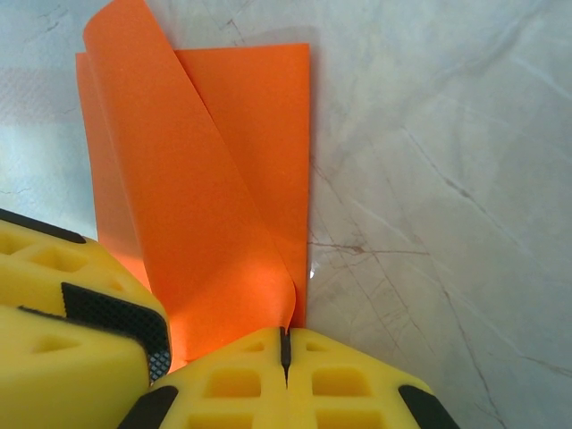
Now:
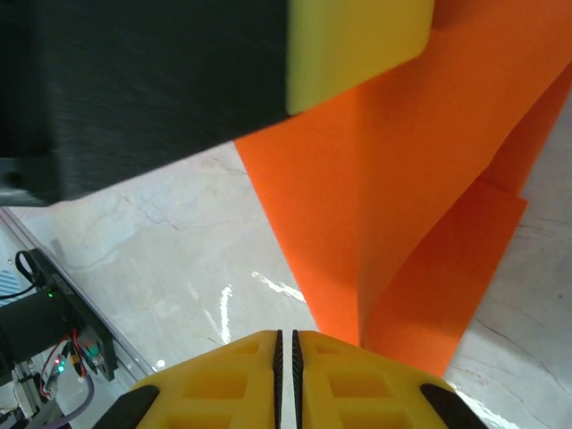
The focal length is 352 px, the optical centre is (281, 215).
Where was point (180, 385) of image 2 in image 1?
on the gripper
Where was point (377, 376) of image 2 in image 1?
on the gripper
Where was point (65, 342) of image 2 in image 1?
out of view
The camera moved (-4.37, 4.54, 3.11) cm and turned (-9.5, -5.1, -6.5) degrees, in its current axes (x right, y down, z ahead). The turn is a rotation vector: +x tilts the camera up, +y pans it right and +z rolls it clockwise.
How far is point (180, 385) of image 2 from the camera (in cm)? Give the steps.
Match in image 1: it moves with the camera, so can't triangulate
Depth by eye ≈ 6.4 cm
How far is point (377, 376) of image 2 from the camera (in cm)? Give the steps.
Match in image 1: it moves with the camera, so can't triangulate
Depth by eye ≈ 6.8 cm
